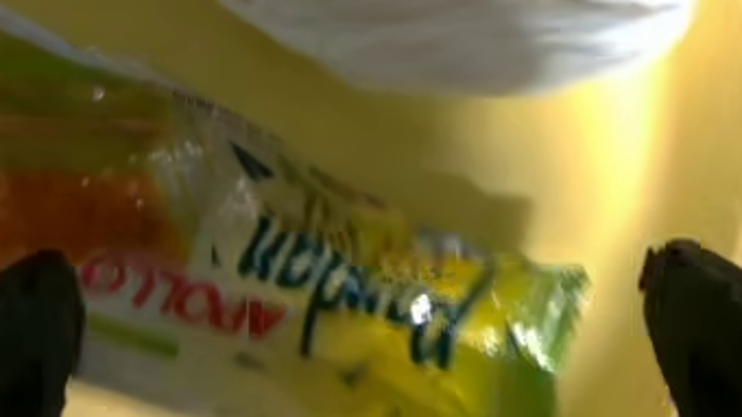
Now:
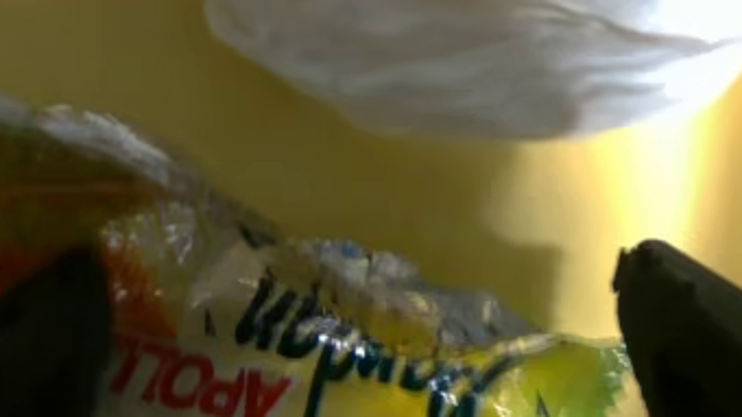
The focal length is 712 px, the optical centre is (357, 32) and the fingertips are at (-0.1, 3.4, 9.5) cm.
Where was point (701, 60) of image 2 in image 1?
[645, 23]
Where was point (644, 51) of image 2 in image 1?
[594, 15]
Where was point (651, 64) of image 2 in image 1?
[600, 27]
